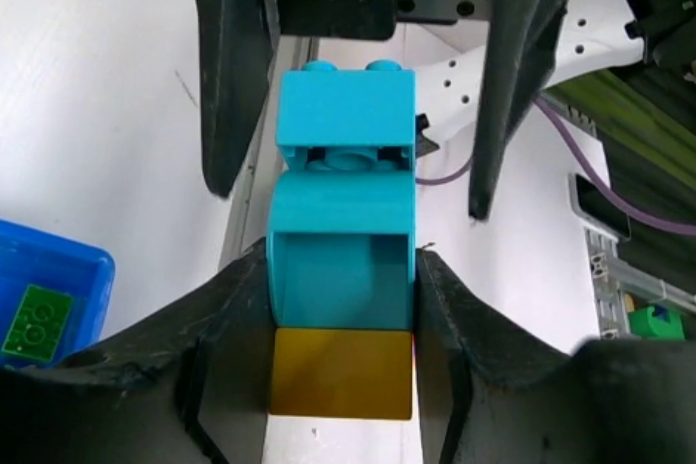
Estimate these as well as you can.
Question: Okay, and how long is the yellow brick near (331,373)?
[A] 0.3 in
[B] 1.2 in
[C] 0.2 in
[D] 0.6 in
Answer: B

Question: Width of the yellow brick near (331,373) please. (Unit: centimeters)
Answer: 1.9 cm

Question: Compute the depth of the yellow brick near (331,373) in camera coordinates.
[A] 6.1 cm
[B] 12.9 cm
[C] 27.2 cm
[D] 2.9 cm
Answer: B

